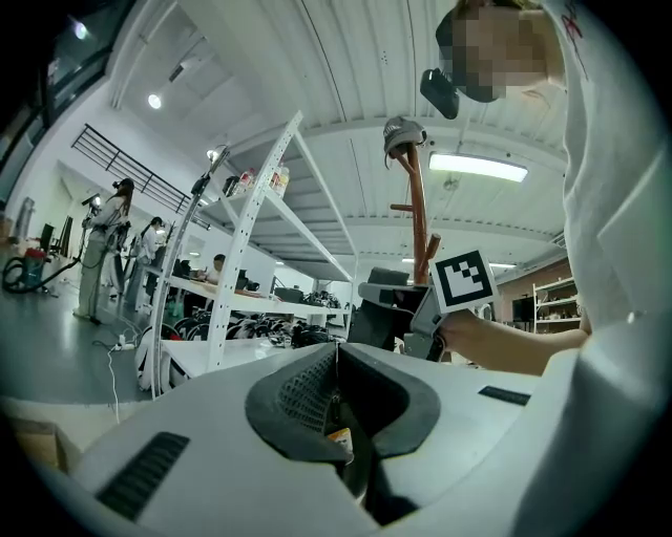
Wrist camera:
- Estimate how far from the lens pixel (362, 199) is. Round it. Answer in a sentence.
- I'd estimate 2.6m.
- Depth estimate for pixel (397, 191), please. Round it. Answer in a sentence.
- It's about 2.3m away.
- i need the depth for pixel (212, 141)
Round it. Tell me briefly.
- About 2.7m.
- distance camera pixel (208, 170)
Round it. Tell me briefly.
- About 0.7m from the camera.
- What's the distance between pixel (313, 330) and pixel (233, 190)? Round it. Tell me briefly.
- Looks like 1.5m.
- What distance is there between pixel (350, 212) and pixel (208, 170)? Round it. Tell me briefly.
- Approximately 2.6m.
